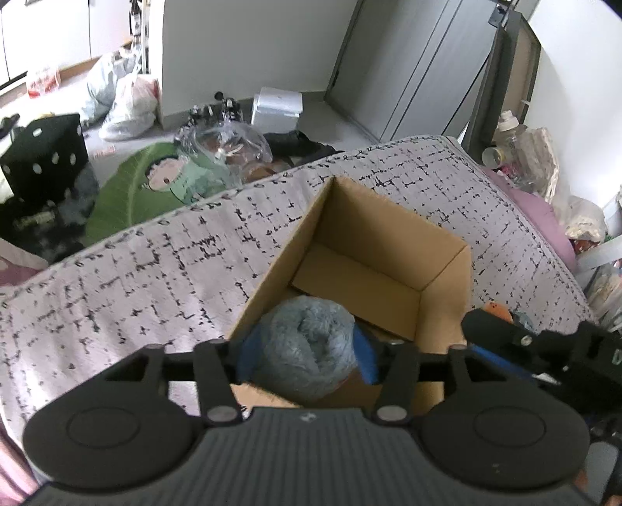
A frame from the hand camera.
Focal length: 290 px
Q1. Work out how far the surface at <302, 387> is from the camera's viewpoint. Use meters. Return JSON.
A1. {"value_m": 0.179}

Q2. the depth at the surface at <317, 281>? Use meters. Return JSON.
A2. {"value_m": 0.296}

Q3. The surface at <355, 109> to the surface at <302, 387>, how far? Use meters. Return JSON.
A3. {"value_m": 1.484}

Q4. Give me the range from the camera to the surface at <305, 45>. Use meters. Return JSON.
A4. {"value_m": 1.101}

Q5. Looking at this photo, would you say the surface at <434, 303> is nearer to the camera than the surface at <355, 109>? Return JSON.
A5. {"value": true}

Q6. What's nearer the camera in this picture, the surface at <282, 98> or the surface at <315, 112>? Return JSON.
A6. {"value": "surface at <282, 98>"}

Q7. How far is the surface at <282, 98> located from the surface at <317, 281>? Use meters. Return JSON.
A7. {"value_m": 1.103}

